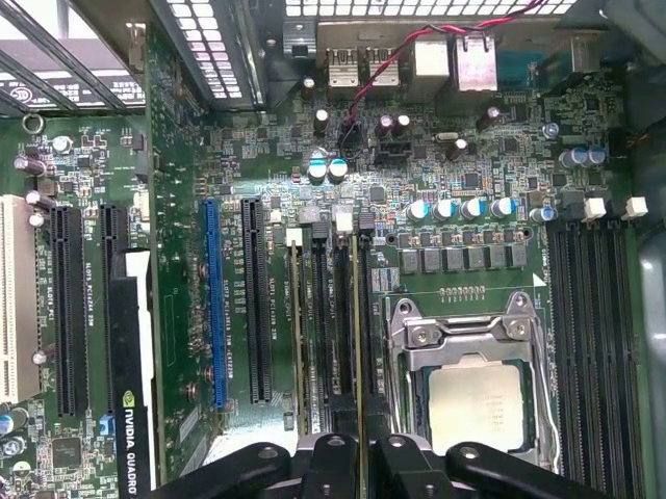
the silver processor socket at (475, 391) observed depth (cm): 18.6
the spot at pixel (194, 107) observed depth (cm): 16.1
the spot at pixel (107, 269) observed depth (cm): 18.1
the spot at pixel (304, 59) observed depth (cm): 17.6
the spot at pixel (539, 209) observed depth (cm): 19.3
